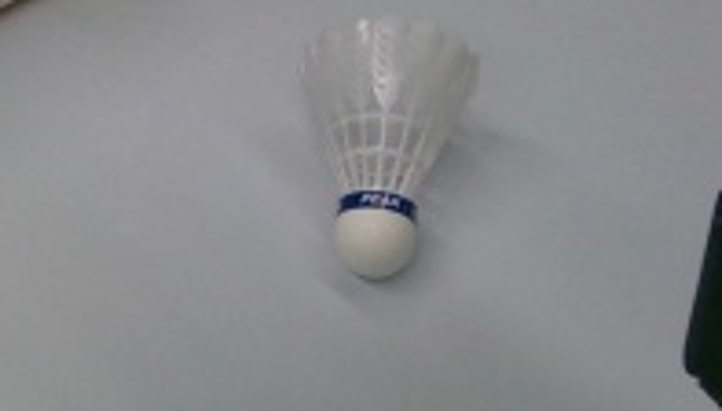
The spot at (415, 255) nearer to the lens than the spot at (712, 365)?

no

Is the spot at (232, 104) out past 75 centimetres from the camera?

no

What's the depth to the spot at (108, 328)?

24.9 centimetres

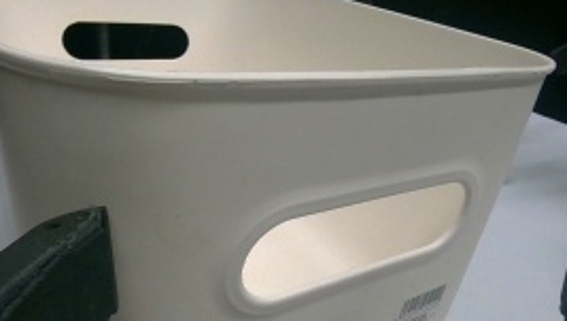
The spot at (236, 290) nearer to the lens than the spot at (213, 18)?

yes

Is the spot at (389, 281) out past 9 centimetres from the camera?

yes

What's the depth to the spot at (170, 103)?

9.2 centimetres

